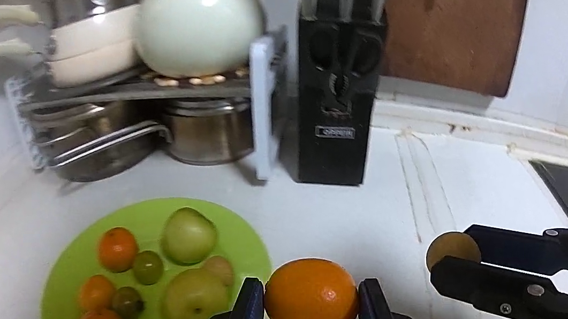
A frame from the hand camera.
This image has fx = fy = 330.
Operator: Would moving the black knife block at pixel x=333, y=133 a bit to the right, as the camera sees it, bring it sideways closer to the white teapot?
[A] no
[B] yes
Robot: [A]
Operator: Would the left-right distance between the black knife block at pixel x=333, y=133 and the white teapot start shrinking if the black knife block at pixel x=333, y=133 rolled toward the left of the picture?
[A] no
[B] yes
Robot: [B]
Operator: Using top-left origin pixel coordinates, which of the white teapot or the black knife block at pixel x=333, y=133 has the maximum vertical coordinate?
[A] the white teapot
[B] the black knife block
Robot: [B]
